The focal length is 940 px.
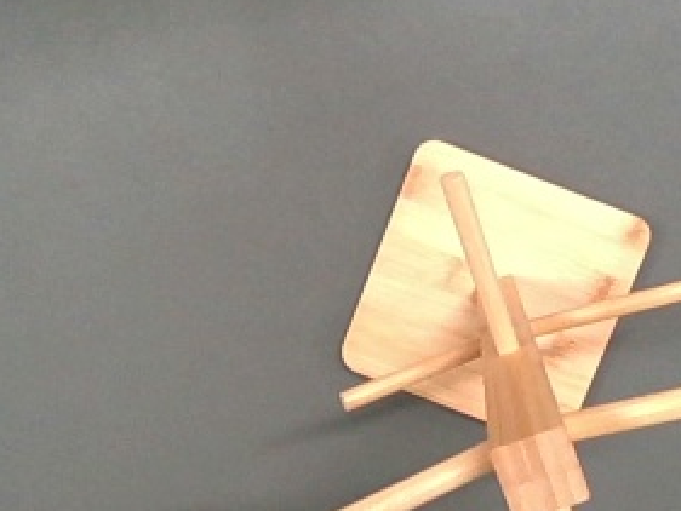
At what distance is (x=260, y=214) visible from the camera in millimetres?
631

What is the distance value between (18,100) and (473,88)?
305 millimetres

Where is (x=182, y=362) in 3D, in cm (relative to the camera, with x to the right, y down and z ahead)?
(-10.7, 7.3, 64.8)

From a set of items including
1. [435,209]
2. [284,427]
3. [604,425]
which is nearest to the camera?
[604,425]

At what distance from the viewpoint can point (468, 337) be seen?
2.007 ft

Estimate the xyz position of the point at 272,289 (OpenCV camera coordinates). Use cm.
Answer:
(-4.5, 2.3, 63.5)

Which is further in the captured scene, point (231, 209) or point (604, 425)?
point (231, 209)

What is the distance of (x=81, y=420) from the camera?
661mm

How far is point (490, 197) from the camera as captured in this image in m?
0.60

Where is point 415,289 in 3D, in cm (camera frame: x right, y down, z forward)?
(5.0, 2.3, 61.2)

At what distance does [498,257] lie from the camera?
1.981 ft

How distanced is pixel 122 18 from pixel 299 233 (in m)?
0.18

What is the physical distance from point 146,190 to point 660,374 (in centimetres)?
36.4

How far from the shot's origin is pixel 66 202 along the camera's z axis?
64.7 centimetres

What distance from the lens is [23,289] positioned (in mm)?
657

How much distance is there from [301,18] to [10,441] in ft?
1.17

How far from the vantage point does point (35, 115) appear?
2.110ft

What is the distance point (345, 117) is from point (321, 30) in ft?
0.19

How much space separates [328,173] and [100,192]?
15.6 centimetres

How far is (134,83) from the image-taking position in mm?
633

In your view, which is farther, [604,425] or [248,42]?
[248,42]

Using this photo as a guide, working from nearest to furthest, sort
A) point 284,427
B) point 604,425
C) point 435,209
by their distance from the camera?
point 604,425 < point 435,209 < point 284,427
